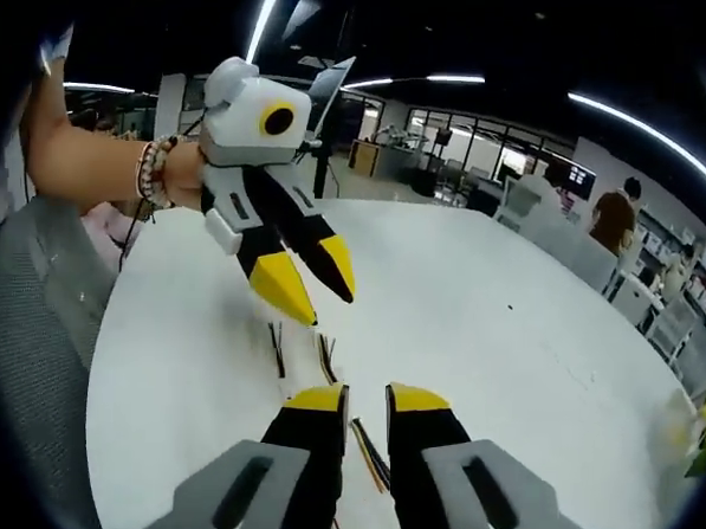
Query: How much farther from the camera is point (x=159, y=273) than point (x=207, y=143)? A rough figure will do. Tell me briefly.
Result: Around 0.14 m deeper.
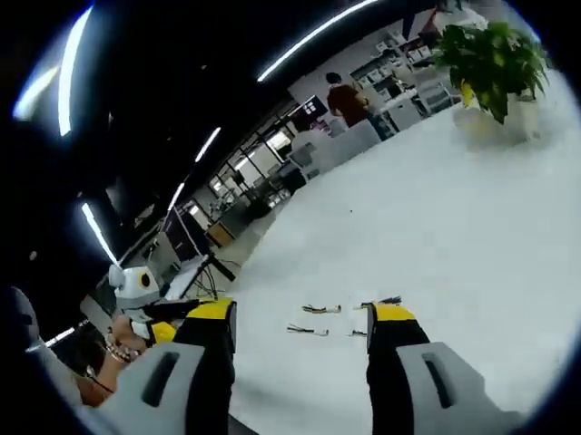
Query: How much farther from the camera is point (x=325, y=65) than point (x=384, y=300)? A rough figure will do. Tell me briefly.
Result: Around 3.58 m deeper.
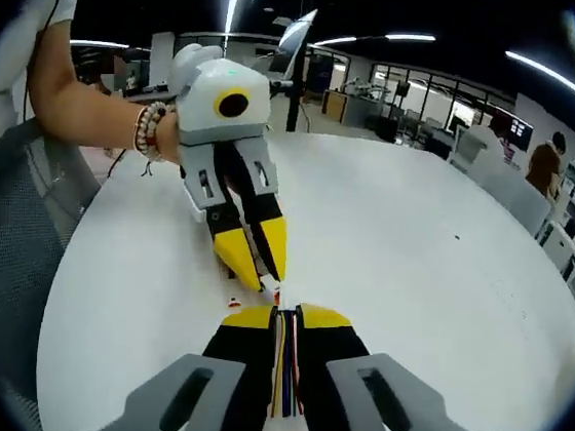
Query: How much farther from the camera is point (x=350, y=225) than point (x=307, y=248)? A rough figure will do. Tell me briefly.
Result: Around 0.05 m deeper.
